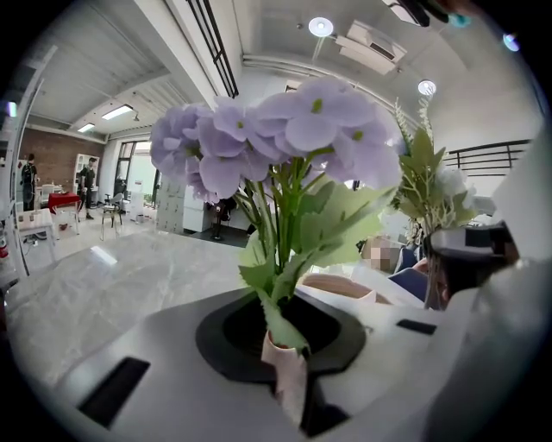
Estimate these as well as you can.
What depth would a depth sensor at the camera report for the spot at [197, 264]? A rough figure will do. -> 14 inches.
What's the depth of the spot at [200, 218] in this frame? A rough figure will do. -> 102 inches.
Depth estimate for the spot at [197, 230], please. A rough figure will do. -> 104 inches.
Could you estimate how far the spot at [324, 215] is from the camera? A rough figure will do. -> 4 inches.
